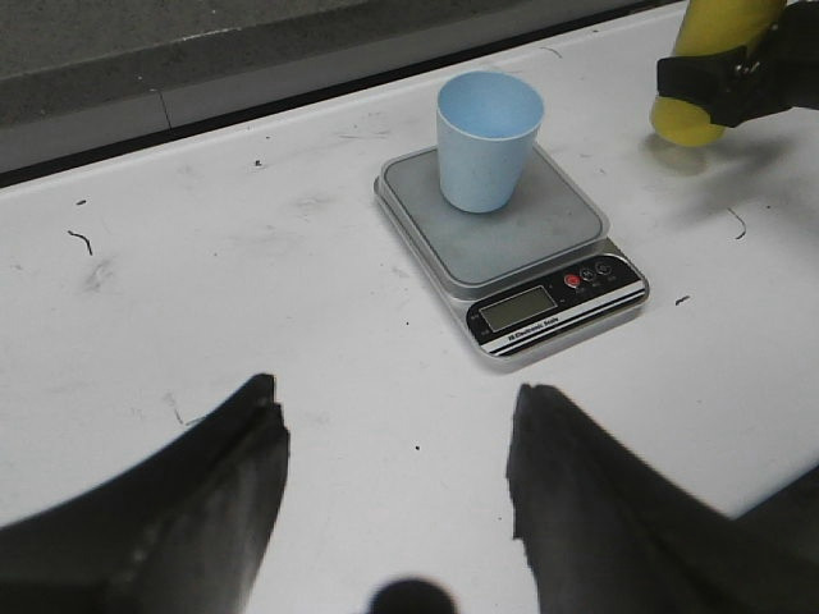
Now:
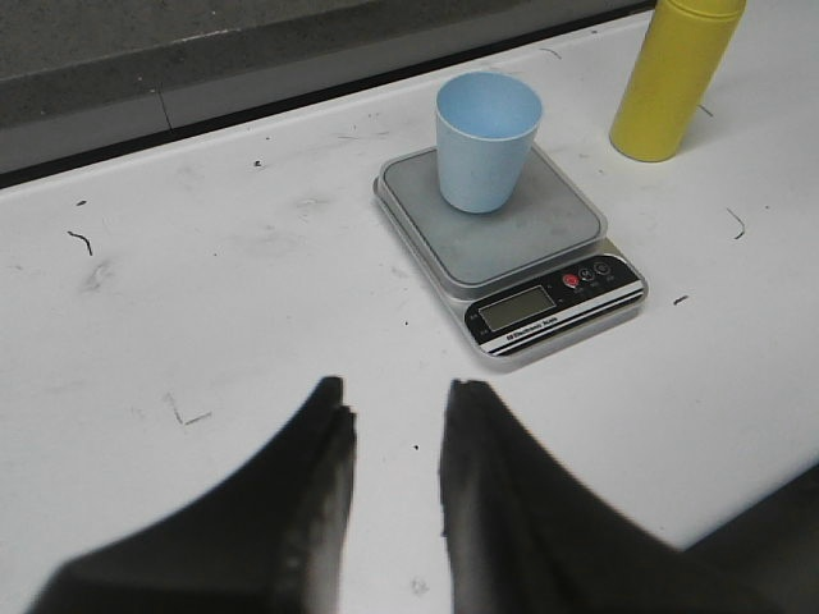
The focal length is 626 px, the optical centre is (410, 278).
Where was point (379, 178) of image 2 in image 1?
[380, 177]
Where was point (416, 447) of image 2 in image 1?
[417, 447]
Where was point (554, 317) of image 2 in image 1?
[556, 318]
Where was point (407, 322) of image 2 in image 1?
[408, 323]
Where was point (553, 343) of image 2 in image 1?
[555, 343]
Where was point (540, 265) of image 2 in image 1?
[541, 265]
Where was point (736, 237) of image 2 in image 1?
[737, 237]
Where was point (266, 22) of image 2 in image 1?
[267, 21]
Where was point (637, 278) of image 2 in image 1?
[639, 278]
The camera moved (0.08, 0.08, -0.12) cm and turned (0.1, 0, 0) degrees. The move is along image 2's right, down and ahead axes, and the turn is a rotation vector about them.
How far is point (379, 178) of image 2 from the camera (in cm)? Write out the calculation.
Same point in image 1: (380, 177)
Lens distortion: small
Corrected for the turn = (380, 177) rotated by (-0.1, 0, 0) degrees = (380, 178)
Parallax in x = 380 - 379 = 1 px, too small to triangulate
Depth by eye ~ 50.7 cm
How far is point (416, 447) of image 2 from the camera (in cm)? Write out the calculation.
Same point in image 1: (417, 447)
Lens distortion: small
Corrected for the turn = (417, 447) rotated by (-0.1, 0, 0) degrees = (417, 448)
Parallax in x = 417 - 416 = 1 px, too small to triangulate
Depth by eye ~ 40.5 cm
